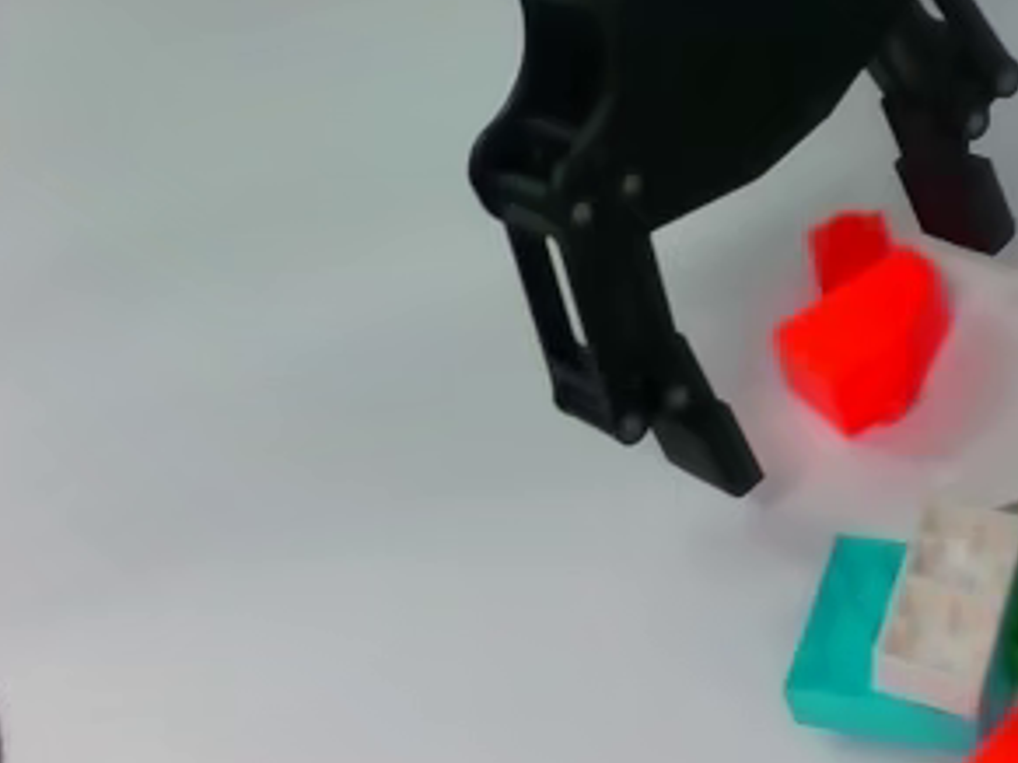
The real-world length of the white block @ (935, 642) comes to approximately 3.2 centimetres.
The real width of the white block @ (935, 642) is roughly 1.6 centimetres.
